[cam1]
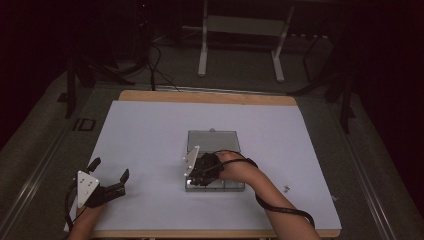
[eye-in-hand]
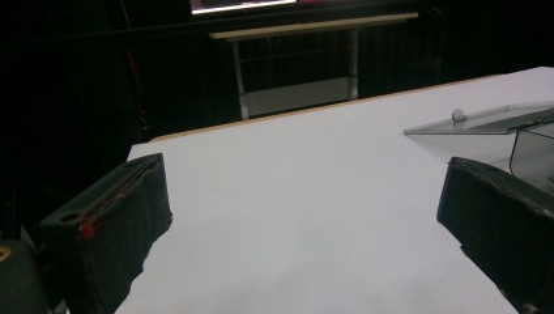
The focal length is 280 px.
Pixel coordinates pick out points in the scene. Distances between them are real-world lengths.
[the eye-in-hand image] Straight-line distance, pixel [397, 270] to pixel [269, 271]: 8 cm.
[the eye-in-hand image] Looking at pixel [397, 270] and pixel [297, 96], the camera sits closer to pixel [397, 270].
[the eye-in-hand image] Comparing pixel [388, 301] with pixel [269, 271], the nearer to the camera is pixel [388, 301].
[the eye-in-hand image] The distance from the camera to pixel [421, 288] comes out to 16 cm.
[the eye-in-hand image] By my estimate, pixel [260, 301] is 17 cm from the camera.
